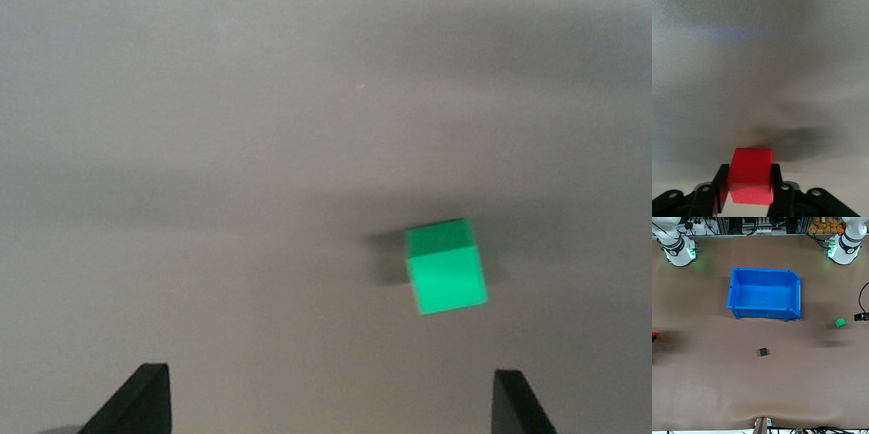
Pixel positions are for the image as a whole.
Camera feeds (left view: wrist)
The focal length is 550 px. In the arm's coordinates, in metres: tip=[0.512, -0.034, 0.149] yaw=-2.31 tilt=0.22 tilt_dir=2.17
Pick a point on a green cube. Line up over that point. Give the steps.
Green cube: at (446, 266)
Going straight down, the gripper lands at: (360, 230)
Offset right in the picture: about 0.044 m
Offset up in the picture: about -0.007 m
Picture right, in the arm's axes = (cos(yaw), sin(yaw)) = (cos(-2.31), sin(-2.31)) = (-0.674, -0.739)
Picture up, in the arm's axes = (-sin(yaw), cos(yaw)) = (0.739, -0.674)
Move = offset right * picture right + offset up * picture up = 0.044 * (-0.674, -0.739) + (-0.007) * (0.739, -0.674) = (-0.035, -0.028) m
New position = tip + move = (0.512, -0.034) + (-0.035, -0.028) = (0.477, -0.062) m
Distance to move = sqrt((-0.035)^2 + (-0.028)^2) = 0.045 m
Lined up to begin with (within 0.02 m)? 0.045 >= 0.02, so no
